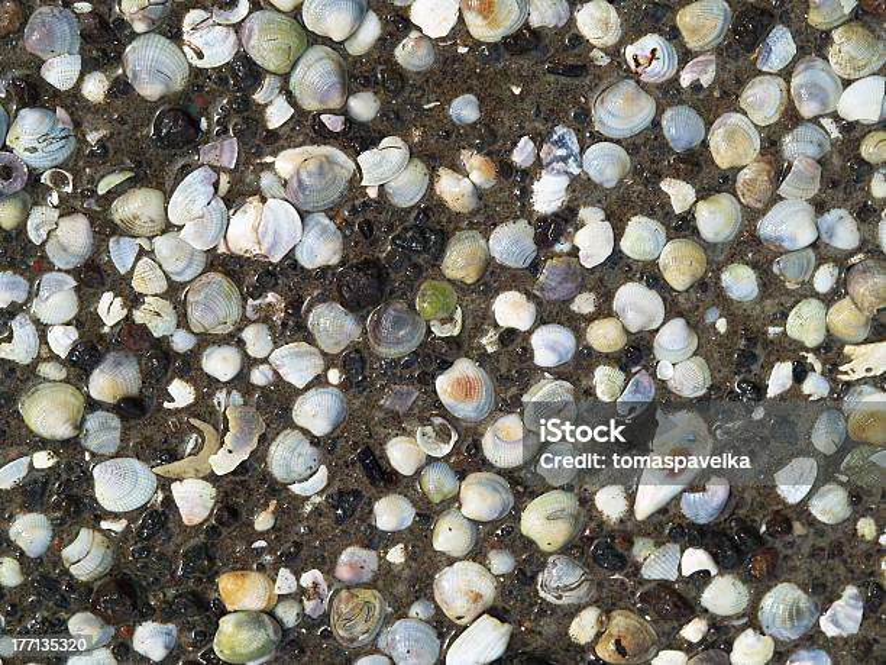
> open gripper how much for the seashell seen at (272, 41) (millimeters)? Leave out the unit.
26
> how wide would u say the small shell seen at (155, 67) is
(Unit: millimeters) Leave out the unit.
27
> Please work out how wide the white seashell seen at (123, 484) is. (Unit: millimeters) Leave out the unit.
24
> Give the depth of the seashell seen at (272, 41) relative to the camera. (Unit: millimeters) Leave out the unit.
525
